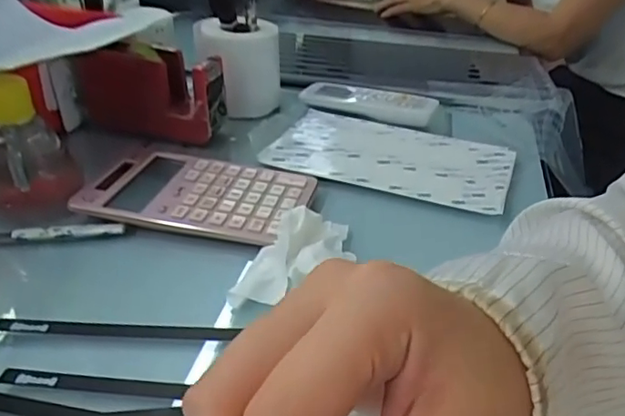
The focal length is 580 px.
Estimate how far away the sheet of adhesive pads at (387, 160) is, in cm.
59.4
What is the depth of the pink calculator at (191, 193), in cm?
49.2
